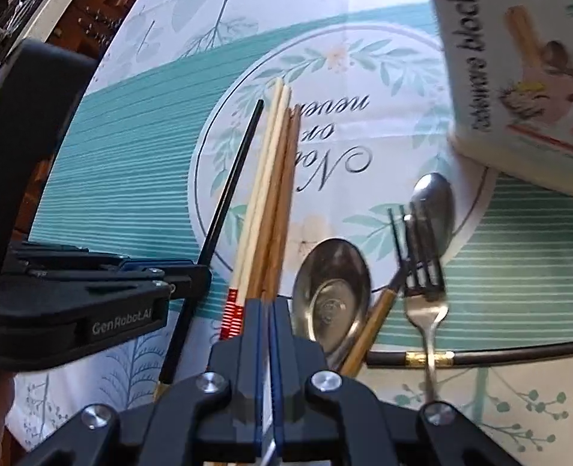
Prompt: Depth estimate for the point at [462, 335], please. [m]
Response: roughly 0.149 m

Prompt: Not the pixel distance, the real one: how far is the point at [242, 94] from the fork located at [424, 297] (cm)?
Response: roughly 19.3 cm

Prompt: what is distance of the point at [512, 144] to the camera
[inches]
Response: roughly 5.5 in

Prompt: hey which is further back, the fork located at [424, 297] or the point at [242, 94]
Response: the point at [242, 94]

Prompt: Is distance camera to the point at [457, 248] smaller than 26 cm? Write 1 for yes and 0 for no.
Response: 1

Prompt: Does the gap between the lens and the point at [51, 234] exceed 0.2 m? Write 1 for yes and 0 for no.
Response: 1

